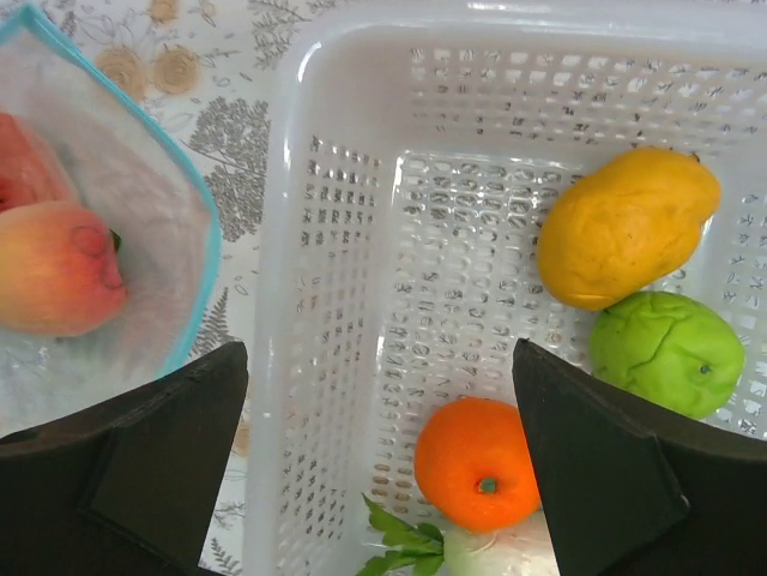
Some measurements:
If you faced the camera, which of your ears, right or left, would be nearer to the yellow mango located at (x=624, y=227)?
left
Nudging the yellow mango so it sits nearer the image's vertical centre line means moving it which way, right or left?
left
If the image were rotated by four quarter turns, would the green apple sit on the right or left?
right
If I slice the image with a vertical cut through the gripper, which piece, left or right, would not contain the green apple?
left
